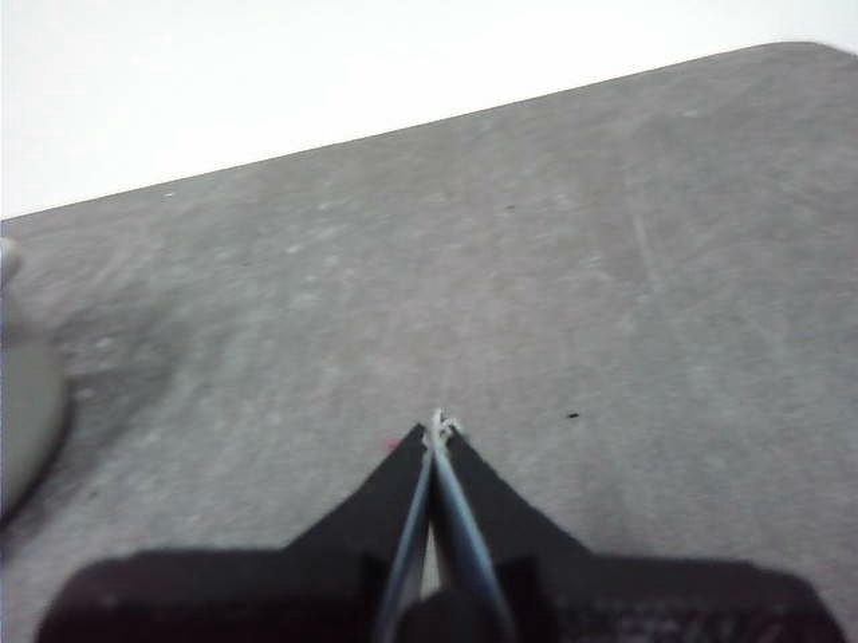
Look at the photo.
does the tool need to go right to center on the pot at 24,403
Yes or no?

No

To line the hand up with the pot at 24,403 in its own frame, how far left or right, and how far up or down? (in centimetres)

left 21.0, down 7.9

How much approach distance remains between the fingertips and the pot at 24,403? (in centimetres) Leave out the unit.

15.7

